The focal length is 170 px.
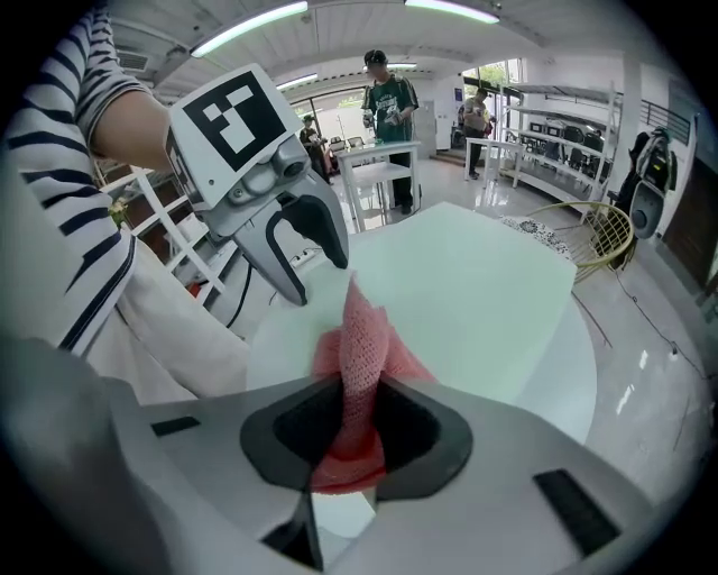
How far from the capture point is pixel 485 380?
0.367 ft

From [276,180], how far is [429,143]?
5.646 m

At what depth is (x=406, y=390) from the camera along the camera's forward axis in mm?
76

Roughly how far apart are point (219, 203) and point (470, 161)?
372.3 cm

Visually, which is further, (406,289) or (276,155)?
(406,289)

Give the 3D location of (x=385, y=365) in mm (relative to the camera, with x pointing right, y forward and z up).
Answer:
(17, 102, -48)

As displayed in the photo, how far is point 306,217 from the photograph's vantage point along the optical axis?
0.182 metres

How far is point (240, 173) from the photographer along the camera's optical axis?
7.9 centimetres

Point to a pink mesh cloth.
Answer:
(359, 338)

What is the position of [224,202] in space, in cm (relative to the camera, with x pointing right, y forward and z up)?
(-9.9, 9.8, 6.4)

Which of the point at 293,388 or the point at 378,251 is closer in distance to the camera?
the point at 293,388

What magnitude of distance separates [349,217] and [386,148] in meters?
1.085

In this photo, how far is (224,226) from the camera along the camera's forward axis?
10.3 cm

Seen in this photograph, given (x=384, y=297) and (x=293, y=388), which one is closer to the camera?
(x=293, y=388)

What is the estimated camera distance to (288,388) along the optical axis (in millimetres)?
76

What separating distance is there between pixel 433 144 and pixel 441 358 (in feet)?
18.903

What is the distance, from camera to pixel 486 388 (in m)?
0.109

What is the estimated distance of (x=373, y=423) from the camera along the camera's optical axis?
3.47 inches
